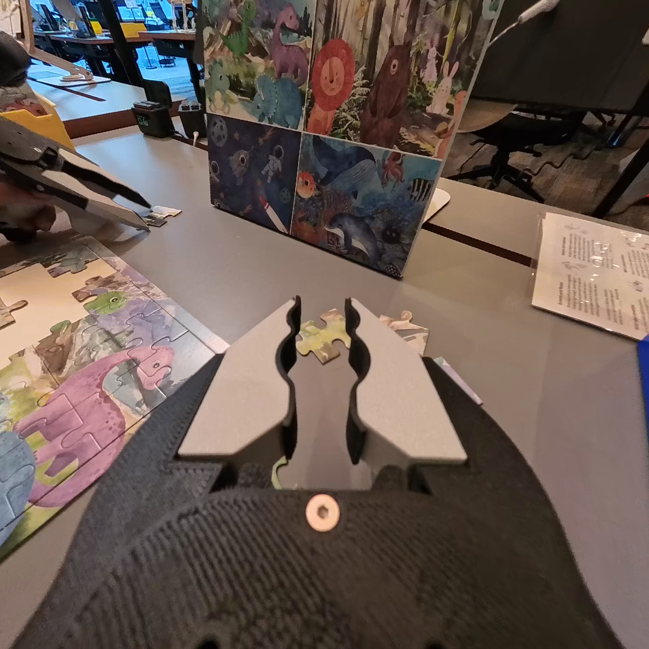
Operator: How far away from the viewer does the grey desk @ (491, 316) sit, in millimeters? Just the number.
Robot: 258
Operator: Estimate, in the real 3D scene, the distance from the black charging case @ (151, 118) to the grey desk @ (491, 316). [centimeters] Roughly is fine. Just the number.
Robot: 76
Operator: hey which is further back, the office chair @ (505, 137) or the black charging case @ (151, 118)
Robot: office chair
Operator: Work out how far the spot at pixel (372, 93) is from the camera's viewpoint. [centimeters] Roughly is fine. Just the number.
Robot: 24
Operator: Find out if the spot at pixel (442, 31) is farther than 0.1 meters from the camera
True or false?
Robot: True.
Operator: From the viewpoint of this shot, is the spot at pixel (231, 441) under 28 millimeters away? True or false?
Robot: False.
